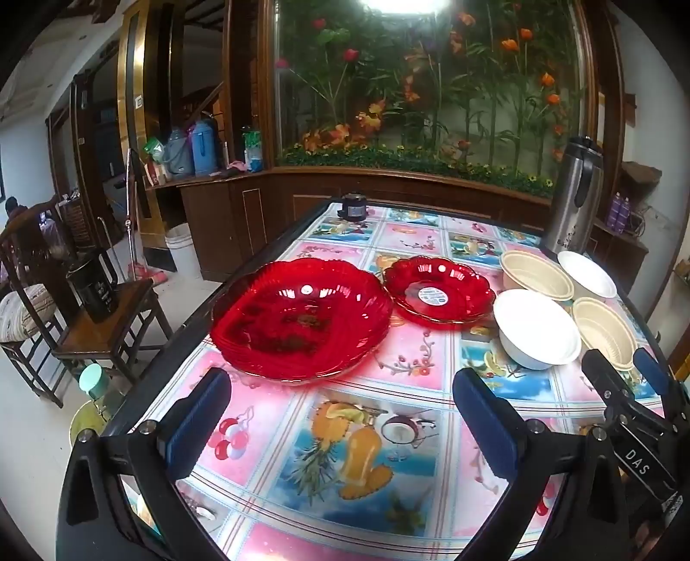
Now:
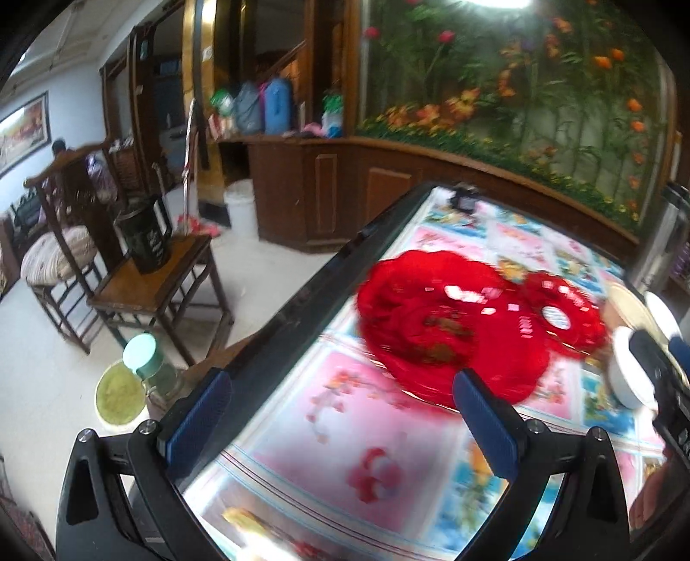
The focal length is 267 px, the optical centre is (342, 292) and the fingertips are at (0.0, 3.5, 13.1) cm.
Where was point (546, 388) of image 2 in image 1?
[409, 362]
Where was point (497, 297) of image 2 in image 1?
[352, 288]
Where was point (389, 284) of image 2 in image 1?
[252, 293]
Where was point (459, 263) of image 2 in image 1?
[316, 265]
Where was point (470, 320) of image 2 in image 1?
[327, 313]
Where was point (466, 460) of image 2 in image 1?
[309, 428]
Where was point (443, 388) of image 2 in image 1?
[291, 370]
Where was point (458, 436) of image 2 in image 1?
[301, 408]
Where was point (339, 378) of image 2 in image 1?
[210, 369]
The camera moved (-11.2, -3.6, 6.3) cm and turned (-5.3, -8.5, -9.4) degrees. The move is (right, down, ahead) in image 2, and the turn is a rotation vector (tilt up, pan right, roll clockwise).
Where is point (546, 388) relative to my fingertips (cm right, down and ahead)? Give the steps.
Same point in image 1: (409, 362)
Lens distortion: too large to triangulate
Depth by eye ≈ 20.6 cm
Right of the camera ≈ 21.5 cm
Down from the camera ≈ 10.2 cm
Offset = (right, down, depth) - fingertips = (21.5, 10.2, 20.6) - (0.0, 3.5, 13.1) = (21.5, 6.7, 7.5) cm
Between the fingers? no
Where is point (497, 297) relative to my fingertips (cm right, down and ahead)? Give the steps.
Same point in image 1: (352, 288)
Lens distortion: too large to triangulate
Depth by eye ≈ 29.6 cm
Right of the camera ≈ 19.7 cm
Down from the camera ≈ 0.6 cm
Offset = (right, down, depth) - fingertips = (19.7, 0.6, 29.6) - (0.0, 3.5, 13.1) = (19.7, -2.9, 16.5) cm
Between the fingers? no
